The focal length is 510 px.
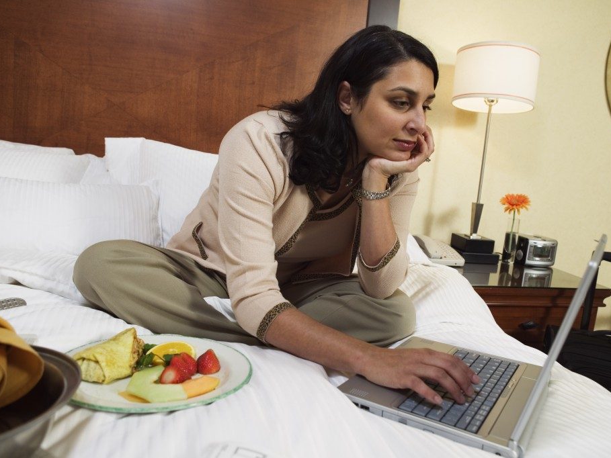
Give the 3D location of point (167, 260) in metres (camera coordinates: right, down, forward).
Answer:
(-0.35, 0.08, 1.29)

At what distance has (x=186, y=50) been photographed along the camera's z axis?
6.92ft

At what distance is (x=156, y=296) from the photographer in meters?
1.14

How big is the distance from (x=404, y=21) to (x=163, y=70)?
3.69ft

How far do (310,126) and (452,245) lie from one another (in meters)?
1.37

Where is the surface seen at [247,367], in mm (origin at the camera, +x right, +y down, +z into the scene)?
(-98, 235, 861)

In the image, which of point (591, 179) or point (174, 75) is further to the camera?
point (591, 179)

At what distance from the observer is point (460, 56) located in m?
2.19

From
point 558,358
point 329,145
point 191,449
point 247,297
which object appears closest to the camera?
point 191,449

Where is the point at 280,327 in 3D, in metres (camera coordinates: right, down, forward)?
(-0.05, 0.19, 1.00)

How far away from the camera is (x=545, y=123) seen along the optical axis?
2.62 m

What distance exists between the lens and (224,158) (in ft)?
3.86

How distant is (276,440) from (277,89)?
1796 mm

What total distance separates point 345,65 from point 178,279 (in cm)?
66

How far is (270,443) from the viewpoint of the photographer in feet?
2.15

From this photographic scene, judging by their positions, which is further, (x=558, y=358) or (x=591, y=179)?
(x=591, y=179)

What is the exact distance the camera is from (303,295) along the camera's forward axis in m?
1.45

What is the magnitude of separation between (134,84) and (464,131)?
1568mm

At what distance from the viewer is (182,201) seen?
1793 mm

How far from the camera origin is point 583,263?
278 centimetres

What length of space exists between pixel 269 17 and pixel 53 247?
1.31 meters

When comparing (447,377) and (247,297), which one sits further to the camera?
(247,297)

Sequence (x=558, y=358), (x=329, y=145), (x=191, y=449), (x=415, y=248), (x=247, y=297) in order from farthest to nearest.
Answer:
1. (x=415, y=248)
2. (x=558, y=358)
3. (x=329, y=145)
4. (x=247, y=297)
5. (x=191, y=449)
